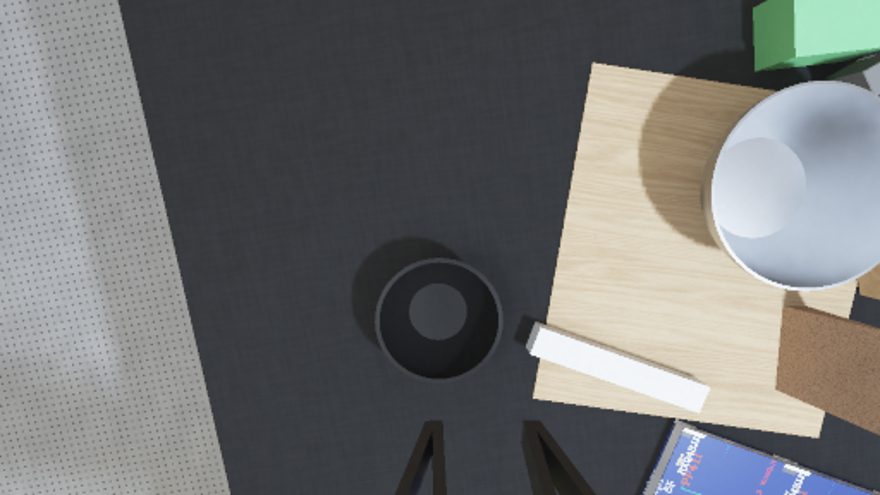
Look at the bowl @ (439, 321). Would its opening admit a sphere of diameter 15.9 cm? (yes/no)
no
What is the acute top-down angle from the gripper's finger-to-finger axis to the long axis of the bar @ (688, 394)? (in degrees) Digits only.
20
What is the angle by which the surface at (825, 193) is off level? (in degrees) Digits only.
58
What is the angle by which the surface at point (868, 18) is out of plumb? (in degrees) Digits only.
90
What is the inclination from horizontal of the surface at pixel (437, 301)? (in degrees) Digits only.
0
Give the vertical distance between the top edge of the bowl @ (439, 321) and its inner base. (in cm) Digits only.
3.6
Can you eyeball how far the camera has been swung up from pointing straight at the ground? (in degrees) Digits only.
6
